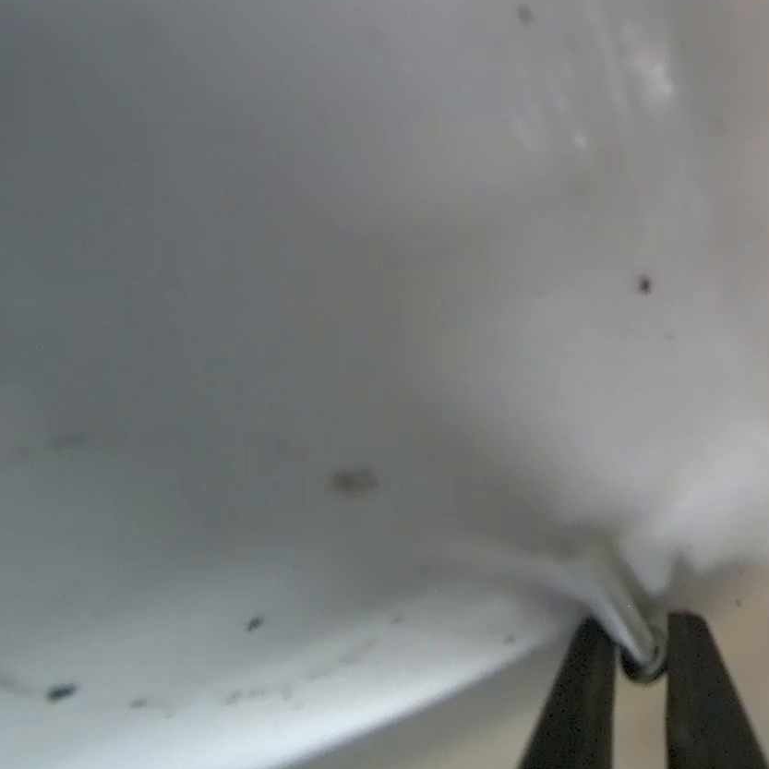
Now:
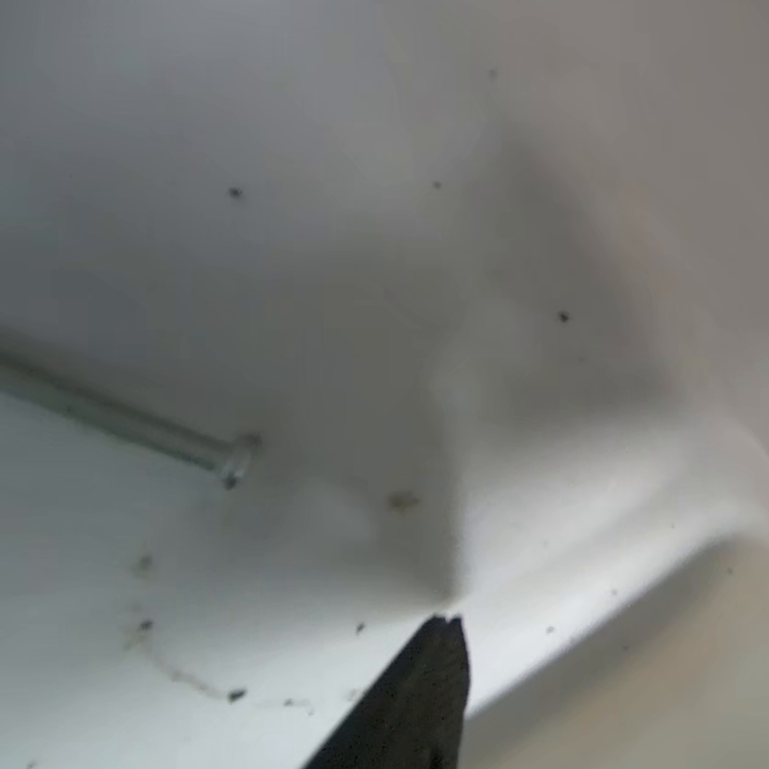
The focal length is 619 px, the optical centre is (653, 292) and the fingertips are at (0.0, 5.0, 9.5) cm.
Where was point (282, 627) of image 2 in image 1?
[139, 623]
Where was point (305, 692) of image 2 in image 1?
[163, 692]
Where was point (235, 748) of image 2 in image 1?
[56, 754]
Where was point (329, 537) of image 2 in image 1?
[245, 527]
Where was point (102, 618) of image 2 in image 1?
out of view
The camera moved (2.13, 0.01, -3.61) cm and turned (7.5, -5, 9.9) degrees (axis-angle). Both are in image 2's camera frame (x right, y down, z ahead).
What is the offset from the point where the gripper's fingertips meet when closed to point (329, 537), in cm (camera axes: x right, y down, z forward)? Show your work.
Same point in image 1: (245, 527)
Lens distortion: small
Corrected for the turn = (245, 527) rotated by (-7.5, 5, -9.9) degrees = (347, 675)
Shift in y = 675 - 537 = 138 px
Pixels from centre = 675 - 292 = 383 px
Depth = (focal length × move down - pixels from centre × move ahead) / shift = (619 × 0.01 - 383 × (-3.61)) / 138 = (6.19 - (-1382.63)) / 138 = 1388.82 / 138 = 10.1 cm
Right of the camera ≈ -5.3 cm
Down from the camera ≈ 3.7 cm
Offset = (right, down, depth) - fingertips = (-5.3, 3.7, 10.1) - (0.0, 5.0, 9.5) = (-5.3, -1.3, 0.6) cm
Between the fingers? no
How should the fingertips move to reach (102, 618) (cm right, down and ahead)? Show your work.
Same point in image 1: out of view, so can't triangulate
Depth ≈ 8.8 cm
Right of the camera ≈ -7.8 cm
Down from the camera ≈ 4.3 cm
Offset = (right, down, depth) - fingertips = (-7.8, 4.3, 8.8) - (0.0, 5.0, 9.5) = (-7.8, -0.7, -0.7) cm
Between the fingers? no
